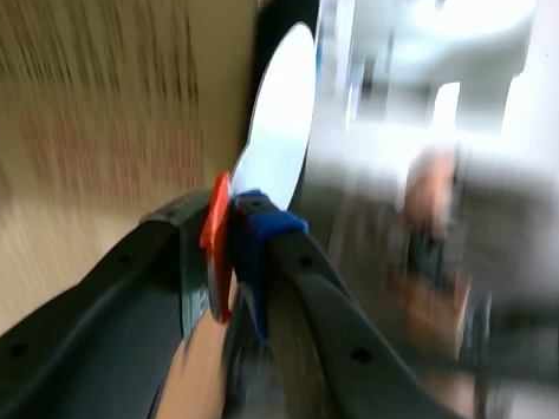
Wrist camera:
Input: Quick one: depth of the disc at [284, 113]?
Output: 16.8 centimeters
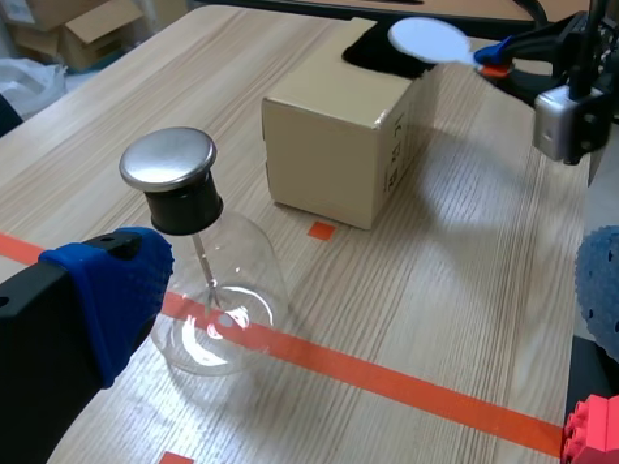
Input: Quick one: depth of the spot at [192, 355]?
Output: 32.3 centimeters
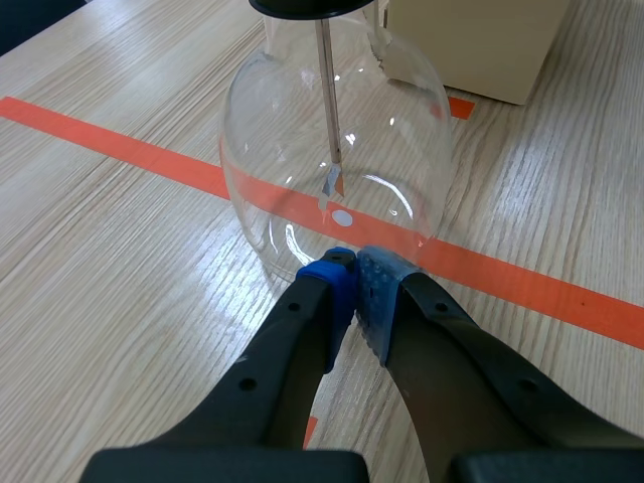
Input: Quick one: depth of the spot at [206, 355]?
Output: 17.0 centimeters
